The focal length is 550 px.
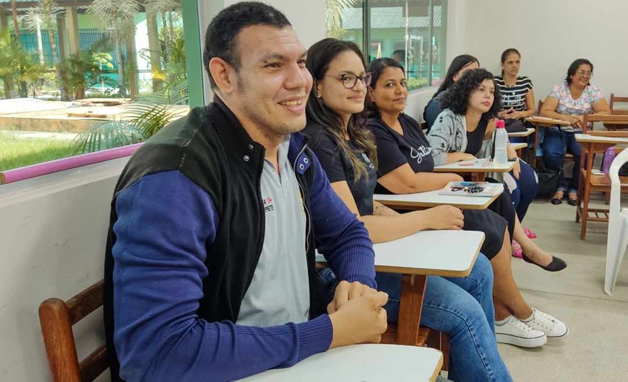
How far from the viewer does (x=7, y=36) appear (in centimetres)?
125

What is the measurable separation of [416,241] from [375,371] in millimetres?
774

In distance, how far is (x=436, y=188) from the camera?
2387 mm

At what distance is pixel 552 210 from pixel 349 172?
3427 mm

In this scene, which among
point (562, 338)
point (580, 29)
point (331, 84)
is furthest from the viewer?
point (580, 29)

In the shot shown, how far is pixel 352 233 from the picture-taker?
4.55 ft

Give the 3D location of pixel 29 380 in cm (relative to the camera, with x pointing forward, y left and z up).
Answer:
(109, 56, -38)

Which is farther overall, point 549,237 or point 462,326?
point 549,237

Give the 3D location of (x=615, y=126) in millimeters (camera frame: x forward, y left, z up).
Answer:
(5051, -2774, 597)

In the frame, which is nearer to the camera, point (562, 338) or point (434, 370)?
point (434, 370)

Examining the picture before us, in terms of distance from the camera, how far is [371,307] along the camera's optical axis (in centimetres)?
104

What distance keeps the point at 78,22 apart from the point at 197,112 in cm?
61

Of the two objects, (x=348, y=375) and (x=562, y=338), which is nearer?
(x=348, y=375)

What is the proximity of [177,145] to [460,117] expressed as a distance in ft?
8.55

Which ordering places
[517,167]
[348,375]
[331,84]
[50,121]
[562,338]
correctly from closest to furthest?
1. [348,375]
2. [50,121]
3. [331,84]
4. [562,338]
5. [517,167]

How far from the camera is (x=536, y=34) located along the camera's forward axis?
20.3ft

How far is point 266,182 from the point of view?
112 cm

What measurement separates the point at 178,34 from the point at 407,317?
4.01 feet

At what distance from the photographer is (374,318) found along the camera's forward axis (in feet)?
3.38

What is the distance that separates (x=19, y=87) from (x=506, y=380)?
1441mm

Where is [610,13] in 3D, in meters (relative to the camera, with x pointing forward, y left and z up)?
(5.88, -3.17, 1.90)

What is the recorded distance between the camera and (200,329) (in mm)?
875

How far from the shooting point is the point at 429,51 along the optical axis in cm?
585
